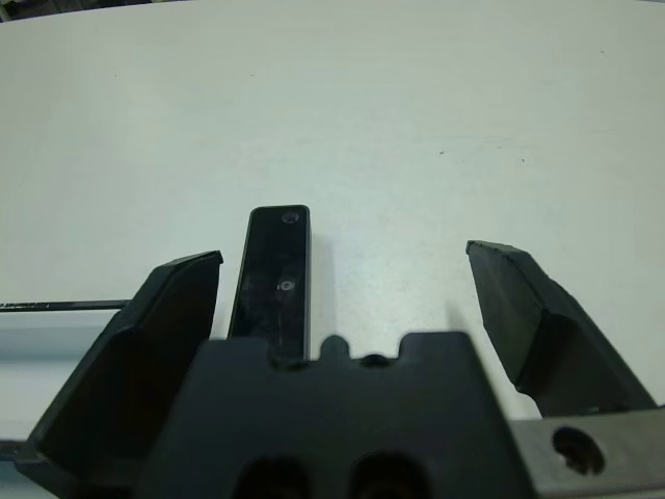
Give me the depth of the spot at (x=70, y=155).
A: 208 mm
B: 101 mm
A
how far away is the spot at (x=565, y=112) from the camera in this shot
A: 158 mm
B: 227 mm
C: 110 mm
B
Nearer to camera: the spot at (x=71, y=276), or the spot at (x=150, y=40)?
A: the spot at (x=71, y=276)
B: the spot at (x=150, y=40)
A
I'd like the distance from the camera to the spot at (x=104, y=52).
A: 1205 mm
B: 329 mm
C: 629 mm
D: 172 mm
B
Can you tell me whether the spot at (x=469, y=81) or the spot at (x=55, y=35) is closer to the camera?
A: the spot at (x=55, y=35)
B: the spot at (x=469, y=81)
B
